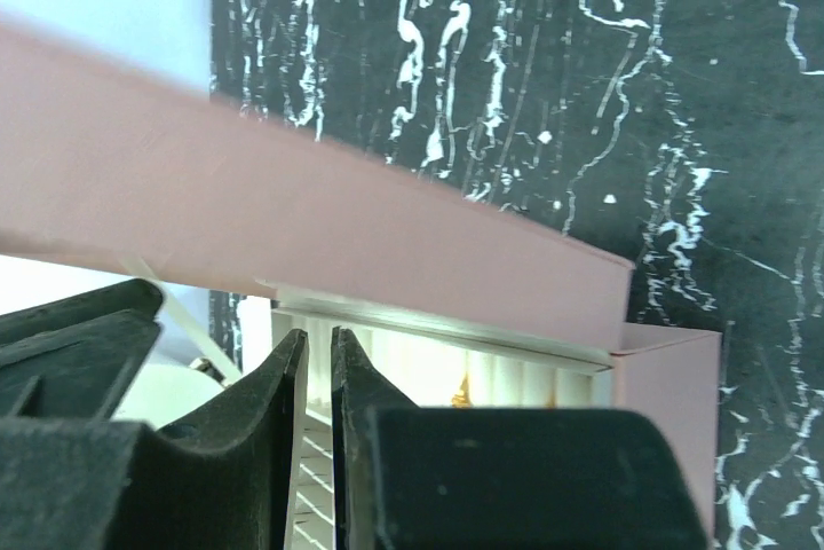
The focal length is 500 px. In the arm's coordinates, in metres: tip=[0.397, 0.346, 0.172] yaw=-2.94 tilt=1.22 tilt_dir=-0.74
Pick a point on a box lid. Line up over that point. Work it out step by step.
Box lid: pixel (47, 155)
Where the gripper would land: (600, 313)
Gap right in the image ≈ 0.053 m, ignoring height (the point only appears left of the landing spot because of the viewpoint)
Gap up in the image ≈ 0.036 m
Image right, in the arm's axes = (cos(yaw), sin(yaw)) = (cos(-2.94), sin(-2.94)) = (-0.980, -0.200)
Image up, in the arm's axes = (-sin(yaw), cos(yaw)) = (0.200, -0.980)
Move = gap right × image right + gap up × image up = 0.053 × (-0.980, -0.200) + 0.036 × (0.200, -0.980) = (-0.045, -0.046) m
Goal = tip + move = (0.397, 0.346) + (-0.045, -0.046) = (0.352, 0.300) m
Distance to move = √((-0.045)² + (-0.046)²) = 0.064 m
Lined up before moving (within 0.02 m)? 0.064 ≥ 0.02, so no
